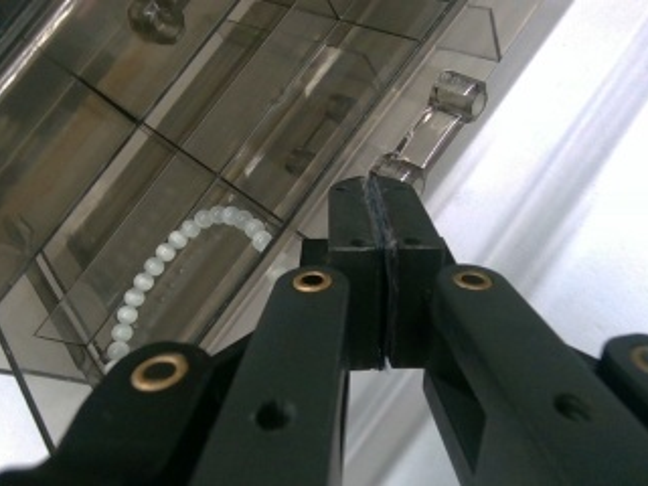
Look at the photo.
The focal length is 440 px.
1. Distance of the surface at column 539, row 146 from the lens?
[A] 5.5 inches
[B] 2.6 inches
[A] 5.5 inches
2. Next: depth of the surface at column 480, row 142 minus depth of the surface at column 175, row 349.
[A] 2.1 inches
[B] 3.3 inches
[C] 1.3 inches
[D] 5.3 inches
[B] 3.3 inches
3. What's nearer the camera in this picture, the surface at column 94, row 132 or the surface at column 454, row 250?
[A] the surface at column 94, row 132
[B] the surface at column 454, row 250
[A] the surface at column 94, row 132
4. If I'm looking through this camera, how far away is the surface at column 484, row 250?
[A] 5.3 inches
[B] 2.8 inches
[A] 5.3 inches
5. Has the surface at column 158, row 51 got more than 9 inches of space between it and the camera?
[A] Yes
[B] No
[B] No
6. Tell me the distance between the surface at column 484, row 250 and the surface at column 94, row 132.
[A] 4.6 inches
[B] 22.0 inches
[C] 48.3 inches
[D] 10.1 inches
[A] 4.6 inches
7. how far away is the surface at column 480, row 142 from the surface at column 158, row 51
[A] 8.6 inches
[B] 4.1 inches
[B] 4.1 inches
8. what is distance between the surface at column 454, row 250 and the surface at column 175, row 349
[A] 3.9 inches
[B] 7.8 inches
[A] 3.9 inches
